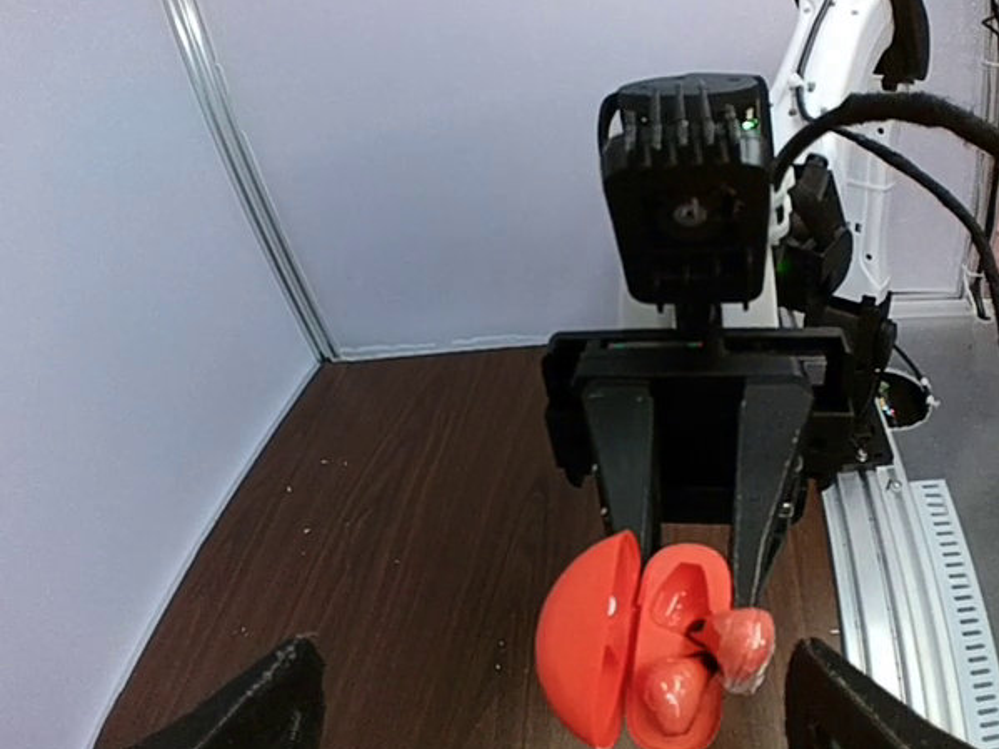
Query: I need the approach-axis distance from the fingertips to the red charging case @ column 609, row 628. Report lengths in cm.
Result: 1.2 cm.
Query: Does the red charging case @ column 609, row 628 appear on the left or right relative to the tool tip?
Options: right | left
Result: right
